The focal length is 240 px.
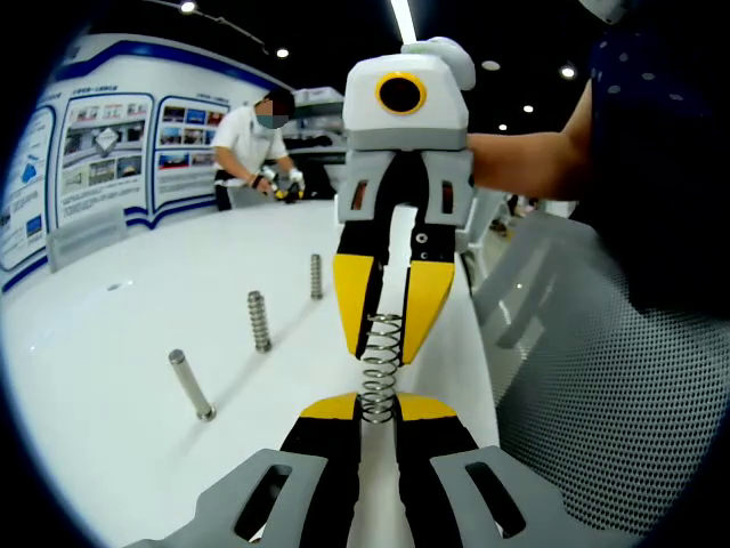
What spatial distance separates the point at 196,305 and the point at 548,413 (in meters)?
0.40

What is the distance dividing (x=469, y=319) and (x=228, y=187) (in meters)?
1.50

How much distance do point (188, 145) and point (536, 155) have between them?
8.807ft

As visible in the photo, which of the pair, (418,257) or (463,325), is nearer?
(418,257)

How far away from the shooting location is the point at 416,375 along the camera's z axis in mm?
195

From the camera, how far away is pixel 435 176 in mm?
130

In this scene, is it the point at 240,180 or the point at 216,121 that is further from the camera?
the point at 216,121

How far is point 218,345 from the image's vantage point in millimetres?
200

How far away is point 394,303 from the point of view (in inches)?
12.44

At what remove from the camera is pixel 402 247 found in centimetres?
57.6

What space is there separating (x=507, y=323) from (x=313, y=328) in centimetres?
22.0

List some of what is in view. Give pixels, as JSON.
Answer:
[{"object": "loose spring", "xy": [383, 360]}]

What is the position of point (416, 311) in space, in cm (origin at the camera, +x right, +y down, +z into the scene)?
(1.9, 1.3, 10.1)

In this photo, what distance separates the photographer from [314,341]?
22.7 cm

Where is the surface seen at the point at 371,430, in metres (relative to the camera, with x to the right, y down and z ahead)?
(0.000, 0.103, 0.142)

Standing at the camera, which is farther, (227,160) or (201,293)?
(227,160)

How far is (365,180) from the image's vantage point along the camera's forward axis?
139 millimetres

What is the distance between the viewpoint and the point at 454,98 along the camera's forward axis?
0.10 meters
